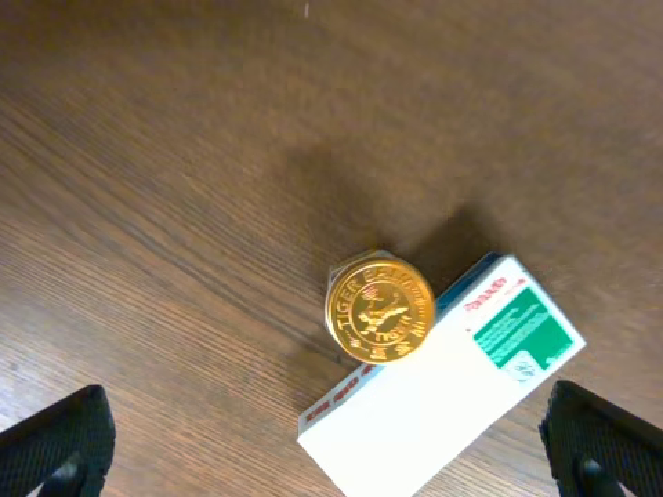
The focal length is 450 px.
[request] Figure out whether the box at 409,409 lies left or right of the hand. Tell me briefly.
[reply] Easy: right.
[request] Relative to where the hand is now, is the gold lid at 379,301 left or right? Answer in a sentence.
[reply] It's right for the gold lid at 379,301.
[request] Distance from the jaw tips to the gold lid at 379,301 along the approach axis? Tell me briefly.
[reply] Estimated 6.9 cm.
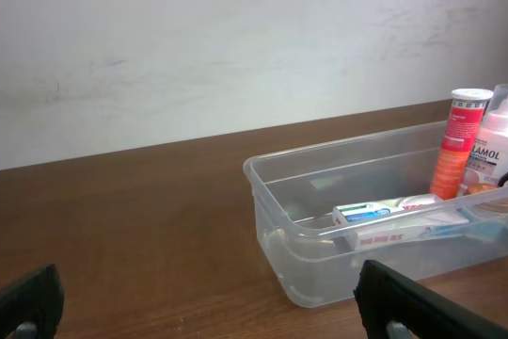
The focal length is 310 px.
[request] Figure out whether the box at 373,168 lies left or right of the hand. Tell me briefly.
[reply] Easy: right.
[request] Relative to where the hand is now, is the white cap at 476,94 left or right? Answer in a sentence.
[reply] It's right for the white cap at 476,94.
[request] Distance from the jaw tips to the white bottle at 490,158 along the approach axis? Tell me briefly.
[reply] Estimated 24.0 cm.
